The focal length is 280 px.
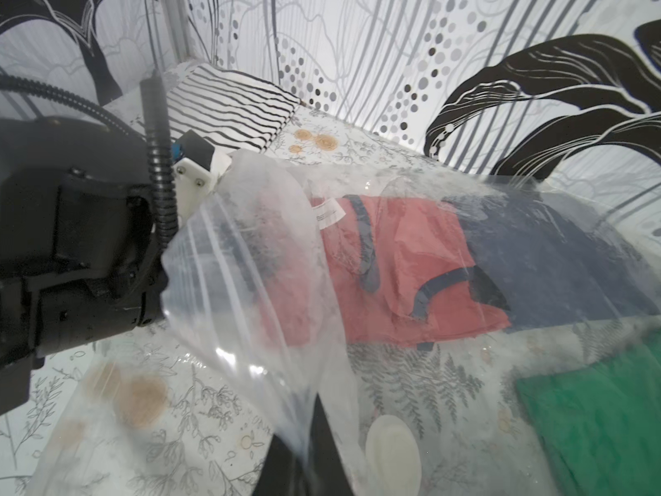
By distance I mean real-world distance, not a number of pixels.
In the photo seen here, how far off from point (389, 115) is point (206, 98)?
1.044 feet

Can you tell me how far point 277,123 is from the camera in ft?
1.50

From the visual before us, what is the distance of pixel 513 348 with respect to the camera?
12.91 inches

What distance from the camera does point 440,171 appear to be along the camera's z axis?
47.1 cm

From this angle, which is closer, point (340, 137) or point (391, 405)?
point (391, 405)

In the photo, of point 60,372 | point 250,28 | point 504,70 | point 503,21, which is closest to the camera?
point 60,372

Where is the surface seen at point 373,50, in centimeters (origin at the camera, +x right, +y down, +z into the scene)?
(6.5, -29.1, 45.1)

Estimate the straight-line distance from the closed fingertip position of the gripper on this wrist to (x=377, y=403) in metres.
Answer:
0.20

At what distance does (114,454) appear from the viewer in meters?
0.20

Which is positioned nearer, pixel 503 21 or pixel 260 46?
pixel 503 21

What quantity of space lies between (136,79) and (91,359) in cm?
50.7

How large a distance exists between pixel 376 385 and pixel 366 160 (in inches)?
12.37

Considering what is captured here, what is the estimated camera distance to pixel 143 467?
201 millimetres

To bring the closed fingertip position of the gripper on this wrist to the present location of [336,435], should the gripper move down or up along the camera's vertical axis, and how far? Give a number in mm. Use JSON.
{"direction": "down", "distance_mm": 62}

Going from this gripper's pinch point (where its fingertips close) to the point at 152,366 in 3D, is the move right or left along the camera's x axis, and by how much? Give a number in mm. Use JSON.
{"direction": "left", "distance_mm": 153}

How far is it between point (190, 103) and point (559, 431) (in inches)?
23.86

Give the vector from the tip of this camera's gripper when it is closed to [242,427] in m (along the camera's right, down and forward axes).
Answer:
(-0.066, 0.092, 0.135)

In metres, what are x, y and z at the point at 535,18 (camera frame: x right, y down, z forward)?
(0.248, -0.261, 0.369)

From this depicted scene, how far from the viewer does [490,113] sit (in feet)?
1.48

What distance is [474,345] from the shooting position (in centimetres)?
32.0

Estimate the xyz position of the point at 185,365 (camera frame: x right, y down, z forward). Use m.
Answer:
(-0.135, 0.101, 0.244)

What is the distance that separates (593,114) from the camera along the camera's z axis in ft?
1.34

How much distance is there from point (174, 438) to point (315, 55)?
54.0 centimetres

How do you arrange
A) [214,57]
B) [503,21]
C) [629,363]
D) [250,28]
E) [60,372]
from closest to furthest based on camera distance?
[60,372]
[629,363]
[503,21]
[250,28]
[214,57]

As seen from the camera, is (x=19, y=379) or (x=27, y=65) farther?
(x=27, y=65)

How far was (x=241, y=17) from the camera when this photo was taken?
48.5 centimetres

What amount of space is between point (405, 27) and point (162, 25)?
0.45 meters
